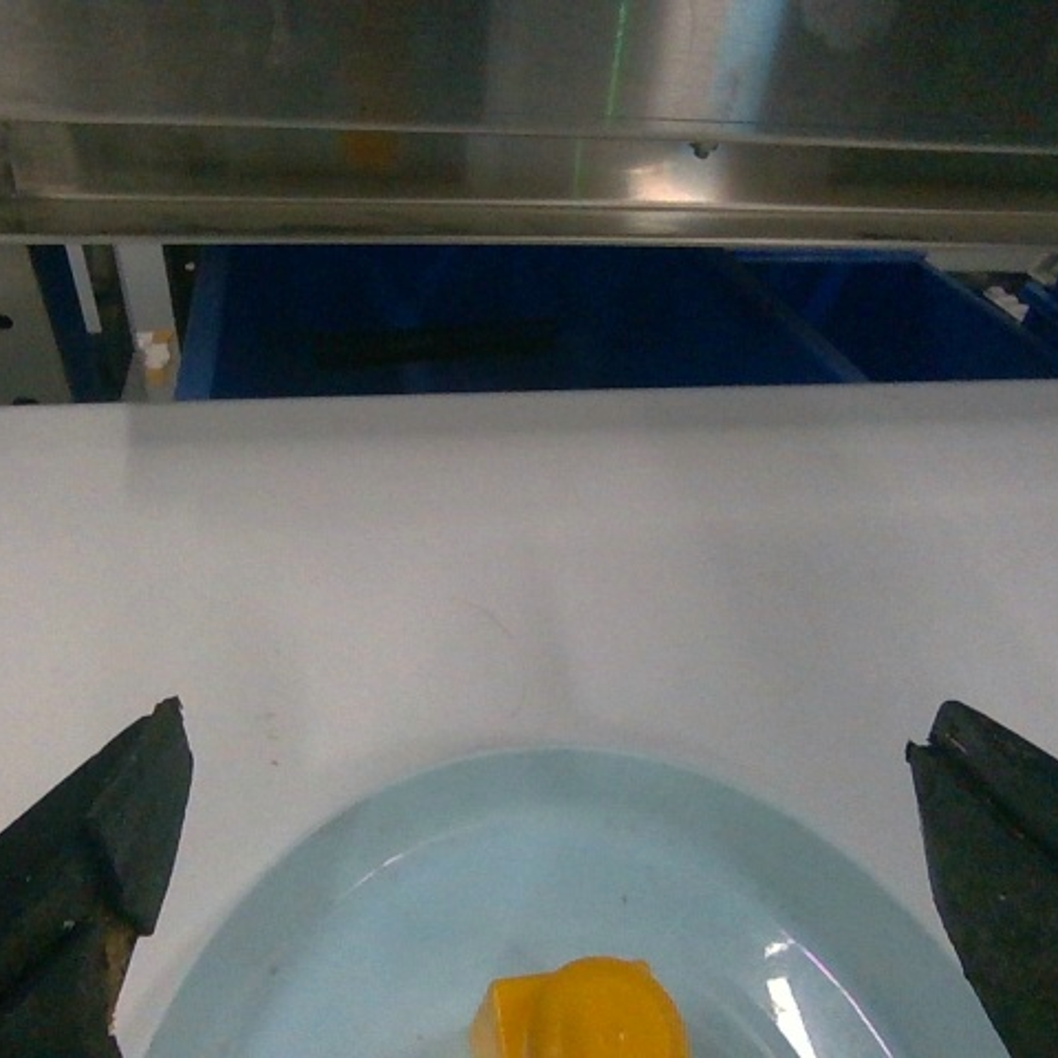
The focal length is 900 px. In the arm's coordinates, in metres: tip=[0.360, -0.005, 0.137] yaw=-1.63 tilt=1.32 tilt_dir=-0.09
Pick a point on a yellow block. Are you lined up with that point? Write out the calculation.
Yellow block: pixel (585, 1012)
Spot straight below the gripper: (479, 994)
Offset right in the image ≈ 0.015 m
Offset up in the image ≈ -0.007 m
Image right, in the arm's axes = (cos(yaw), sin(yaw)) = (cos(-1.63), sin(-1.63)) = (-0.059, -0.998)
Image up, in the arm's axes = (-sin(yaw), cos(yaw)) = (0.998, -0.059)
Move = offset right * image right + offset up * image up = 0.015 * (-0.059, -0.998) + (-0.007) * (0.998, -0.059) = (-0.008, -0.015) m
New position = tip + move = (0.360, -0.005) + (-0.008, -0.015) = (0.352, -0.020) m
Length of the move = sqrt((-0.008)^2 + (-0.015)^2) = 0.017 m
Lined up (within 0.02 m)? 0.017 < 0.02, so yes
